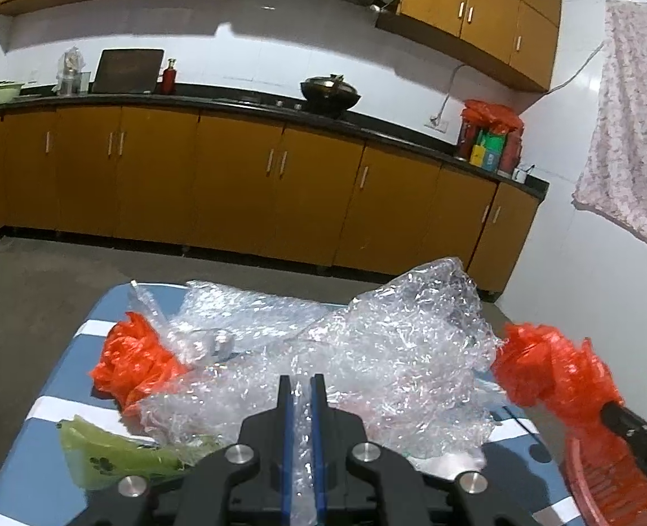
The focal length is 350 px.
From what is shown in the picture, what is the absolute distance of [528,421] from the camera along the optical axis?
355 millimetres

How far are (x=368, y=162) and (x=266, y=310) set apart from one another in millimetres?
1311

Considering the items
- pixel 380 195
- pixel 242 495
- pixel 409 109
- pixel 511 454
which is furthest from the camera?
pixel 409 109

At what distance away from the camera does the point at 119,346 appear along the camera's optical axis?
248 mm

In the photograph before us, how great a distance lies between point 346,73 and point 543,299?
5.696ft

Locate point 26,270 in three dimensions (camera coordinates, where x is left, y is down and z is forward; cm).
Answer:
(135.4, -1.3, 116.1)

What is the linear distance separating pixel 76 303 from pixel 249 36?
1672mm

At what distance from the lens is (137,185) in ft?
4.652

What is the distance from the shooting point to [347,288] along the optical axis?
1744mm

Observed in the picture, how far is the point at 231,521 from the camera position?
5.5 cm

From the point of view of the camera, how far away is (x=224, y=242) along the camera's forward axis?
64.04 inches

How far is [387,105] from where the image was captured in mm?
1989

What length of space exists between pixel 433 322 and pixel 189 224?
5.141ft

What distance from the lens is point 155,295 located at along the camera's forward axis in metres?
0.420

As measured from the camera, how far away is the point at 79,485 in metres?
0.147

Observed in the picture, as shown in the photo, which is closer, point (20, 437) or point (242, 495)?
point (242, 495)

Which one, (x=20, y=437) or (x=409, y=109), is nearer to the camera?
(x=20, y=437)

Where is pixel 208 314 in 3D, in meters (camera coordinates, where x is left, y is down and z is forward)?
(0.134, 0.058, 0.386)

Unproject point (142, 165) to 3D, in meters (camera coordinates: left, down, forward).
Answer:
(0.812, -0.467, 1.387)

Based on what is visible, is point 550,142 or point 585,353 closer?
point 585,353

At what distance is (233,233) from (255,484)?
5.309ft

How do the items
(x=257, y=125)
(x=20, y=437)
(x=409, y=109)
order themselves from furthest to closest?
(x=409, y=109)
(x=257, y=125)
(x=20, y=437)

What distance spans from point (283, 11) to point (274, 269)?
1533mm
